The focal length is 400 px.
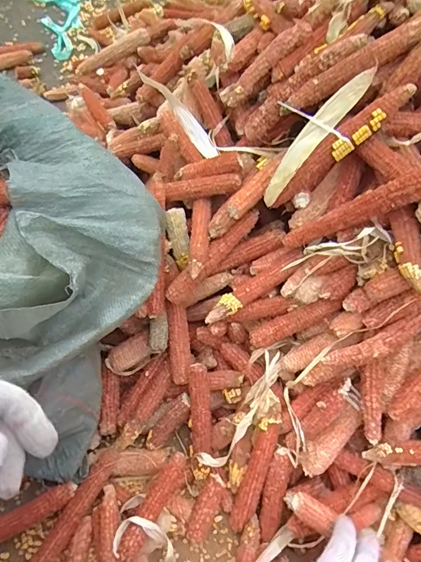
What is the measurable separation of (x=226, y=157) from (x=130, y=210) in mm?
172

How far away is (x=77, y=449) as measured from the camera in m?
0.526

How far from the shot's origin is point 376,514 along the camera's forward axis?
19.79 inches

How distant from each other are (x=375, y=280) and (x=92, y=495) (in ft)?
1.485

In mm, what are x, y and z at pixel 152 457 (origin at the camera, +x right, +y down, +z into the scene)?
(-82, 250, 549)

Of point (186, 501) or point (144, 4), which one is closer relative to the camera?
point (186, 501)

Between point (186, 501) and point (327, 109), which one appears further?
point (186, 501)

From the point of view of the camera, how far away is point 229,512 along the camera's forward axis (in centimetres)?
53.8

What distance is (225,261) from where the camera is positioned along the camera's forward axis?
575 mm

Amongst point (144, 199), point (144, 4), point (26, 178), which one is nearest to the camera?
point (26, 178)

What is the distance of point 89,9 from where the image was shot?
4.095 ft

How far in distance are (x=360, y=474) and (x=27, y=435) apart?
0.416 m

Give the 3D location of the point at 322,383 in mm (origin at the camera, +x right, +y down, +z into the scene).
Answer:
(147, 134, 517)

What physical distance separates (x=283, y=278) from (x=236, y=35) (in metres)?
0.442

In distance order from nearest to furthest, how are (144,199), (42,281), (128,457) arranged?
(42,281) → (144,199) → (128,457)

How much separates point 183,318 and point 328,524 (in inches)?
12.32

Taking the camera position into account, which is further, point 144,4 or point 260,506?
point 144,4

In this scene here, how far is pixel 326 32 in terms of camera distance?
22.16 inches

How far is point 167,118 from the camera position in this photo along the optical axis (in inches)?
25.53

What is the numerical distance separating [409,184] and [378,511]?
16.10 inches

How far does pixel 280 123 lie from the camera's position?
1.860ft

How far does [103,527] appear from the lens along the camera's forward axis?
495 millimetres

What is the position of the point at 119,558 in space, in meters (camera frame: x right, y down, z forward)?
(-0.112, 0.339, 0.472)
